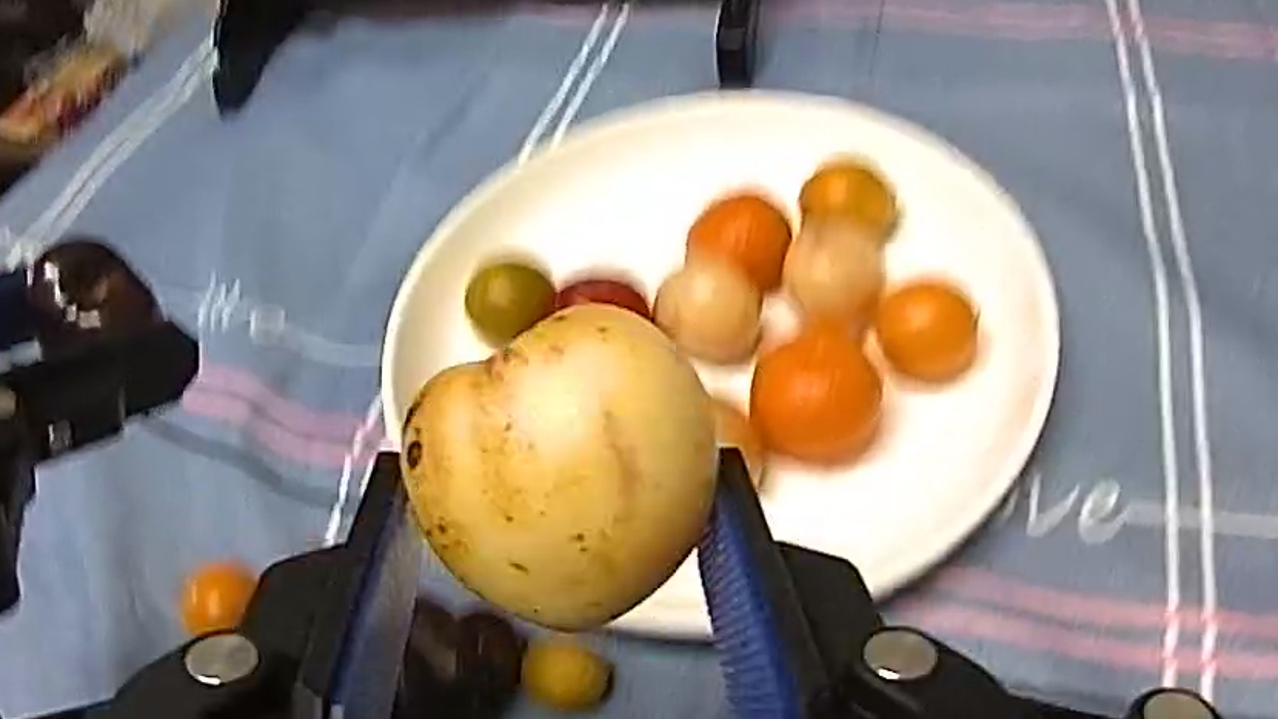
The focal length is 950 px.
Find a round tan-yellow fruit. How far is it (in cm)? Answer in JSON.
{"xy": [556, 467], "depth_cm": 9.8}
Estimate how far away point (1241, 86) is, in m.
0.381
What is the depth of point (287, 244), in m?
0.480
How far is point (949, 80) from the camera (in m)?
0.446
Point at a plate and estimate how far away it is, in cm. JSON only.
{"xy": [607, 202], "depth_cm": 43.2}
